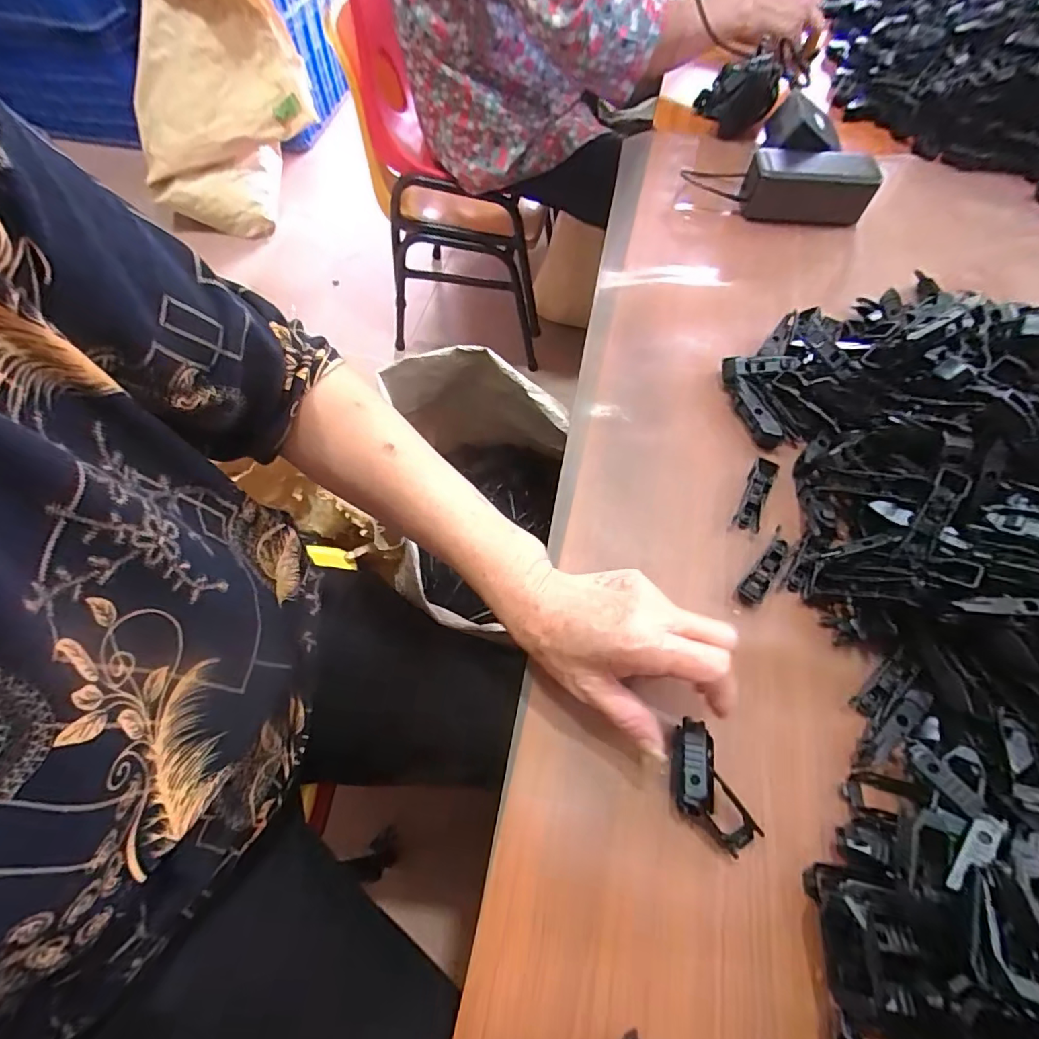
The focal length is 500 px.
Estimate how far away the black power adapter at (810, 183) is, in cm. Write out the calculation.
Opposite edges: (742, 184), (877, 192)
Actual size ≈ 15.2 cm
Apparent size = √((877 - 742)² + (192 - 184)²) = 135 px
Distance from the camera = focal length × actual size / apparent size = 500 × 15.2 / 135 = 56.3 cm
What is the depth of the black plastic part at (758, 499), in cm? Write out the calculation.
Opposite edges: (766, 458), (744, 530)
Actual size ≈ 5.9 cm
Apparent size = √((766 - 744)² + (530 - 458)²) = 75 px
Distance from the camera = focal length × actual size / apparent size = 500 × 5.9 / 75 = 39.3 cm
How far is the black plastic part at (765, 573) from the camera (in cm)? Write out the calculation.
Opposite edges: (786, 541), (742, 604)
Actual size ≈ 5.6 cm
Apparent size = √((786 - 742)² + (604 - 541)²) = 77 px
Distance from the camera = focal length × actual size / apparent size = 500 × 5.6 / 77 = 36.4 cm
